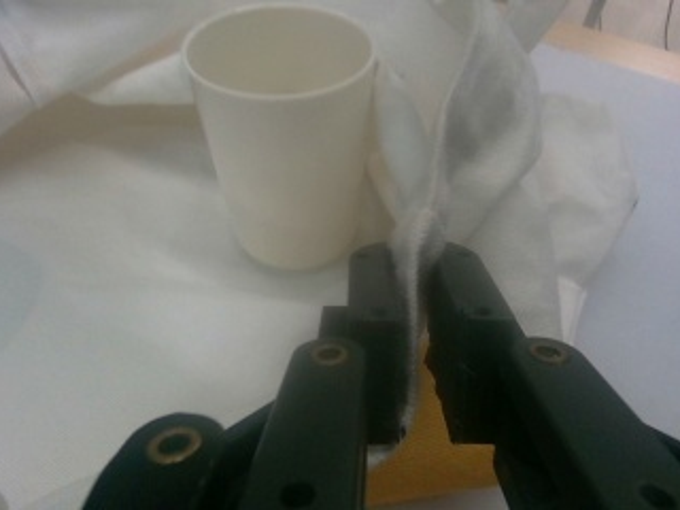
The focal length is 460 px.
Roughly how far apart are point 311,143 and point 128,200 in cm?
13.9

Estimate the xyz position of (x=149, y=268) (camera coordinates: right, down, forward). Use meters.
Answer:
(-0.094, 0.007, 0.235)

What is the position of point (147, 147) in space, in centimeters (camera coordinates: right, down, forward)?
(-11.4, -6.4, 28.2)

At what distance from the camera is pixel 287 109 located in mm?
159

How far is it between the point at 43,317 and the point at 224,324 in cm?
8.3

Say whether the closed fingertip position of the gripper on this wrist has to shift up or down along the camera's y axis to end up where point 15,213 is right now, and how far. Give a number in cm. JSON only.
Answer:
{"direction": "up", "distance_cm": 2.8}

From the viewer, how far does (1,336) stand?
215 mm

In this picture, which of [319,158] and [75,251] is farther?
[75,251]

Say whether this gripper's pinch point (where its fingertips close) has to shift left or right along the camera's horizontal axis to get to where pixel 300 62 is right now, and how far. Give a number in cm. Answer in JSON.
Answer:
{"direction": "left", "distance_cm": 3.3}

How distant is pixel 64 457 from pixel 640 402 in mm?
238

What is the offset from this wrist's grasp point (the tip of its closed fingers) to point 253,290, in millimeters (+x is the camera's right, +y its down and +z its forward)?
(-57, 11, 115)

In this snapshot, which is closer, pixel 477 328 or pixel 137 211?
pixel 477 328

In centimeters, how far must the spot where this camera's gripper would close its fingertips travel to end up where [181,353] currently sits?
13.5

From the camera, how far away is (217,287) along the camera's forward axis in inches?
9.01

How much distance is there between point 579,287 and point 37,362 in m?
0.254

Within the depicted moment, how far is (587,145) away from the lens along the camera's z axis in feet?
0.944

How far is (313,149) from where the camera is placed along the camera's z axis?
0.569ft

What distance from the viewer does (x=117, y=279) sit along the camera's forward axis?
23.2cm

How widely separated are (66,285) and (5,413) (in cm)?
6.1

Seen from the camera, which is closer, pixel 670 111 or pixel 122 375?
pixel 122 375

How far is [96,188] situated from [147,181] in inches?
1.06

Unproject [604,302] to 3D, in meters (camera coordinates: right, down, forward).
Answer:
(0.134, 0.024, 0.225)

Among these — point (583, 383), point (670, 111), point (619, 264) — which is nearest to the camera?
point (583, 383)

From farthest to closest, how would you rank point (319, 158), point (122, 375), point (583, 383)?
point (122, 375)
point (319, 158)
point (583, 383)

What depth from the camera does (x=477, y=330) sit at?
0.243ft

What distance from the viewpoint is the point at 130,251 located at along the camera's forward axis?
0.793 feet

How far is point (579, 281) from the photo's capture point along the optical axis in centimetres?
22.6
